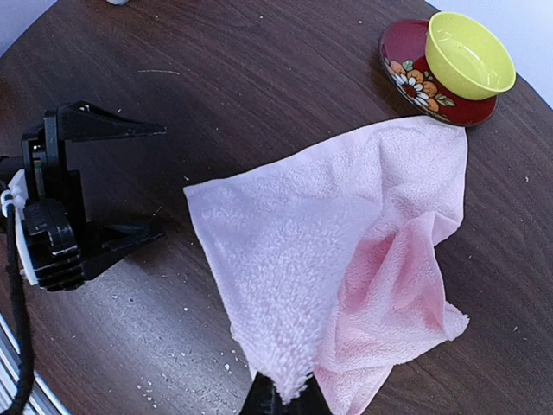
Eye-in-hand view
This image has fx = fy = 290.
Pixel (362, 65) appears at a camera distance of twenty-nine centimetres.
A string stretched from pixel (394, 67) to pixel (129, 156) would measure twenty-nine centimetres.
The straight-line distance between pixel (362, 65) and pixel (358, 274) is twenty-two centimetres.
From pixel (61, 296) to pixel (93, 173) it is thirteen centimetres.
The z-distance from the camera to pixel (129, 156) is twenty-six centimetres.
